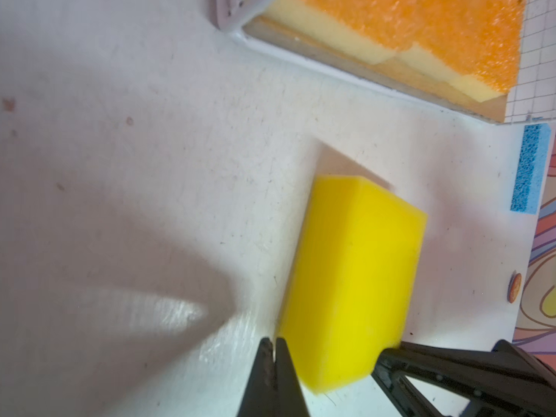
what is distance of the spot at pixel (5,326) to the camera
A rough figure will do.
6 centimeters
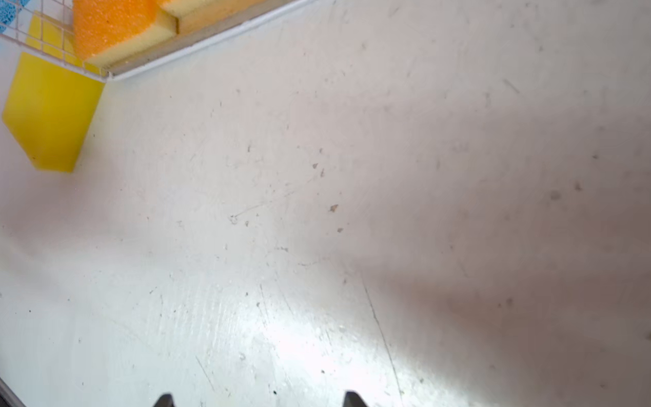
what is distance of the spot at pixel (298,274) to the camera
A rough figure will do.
16 centimeters
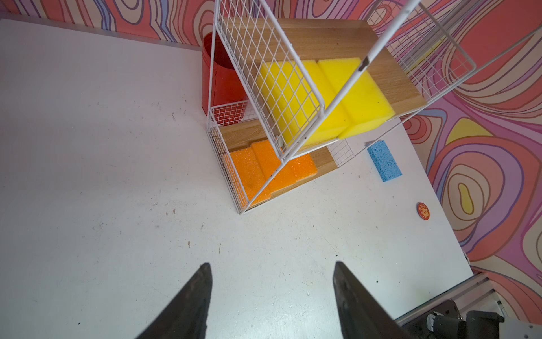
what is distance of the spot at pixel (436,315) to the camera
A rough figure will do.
44 centimeters
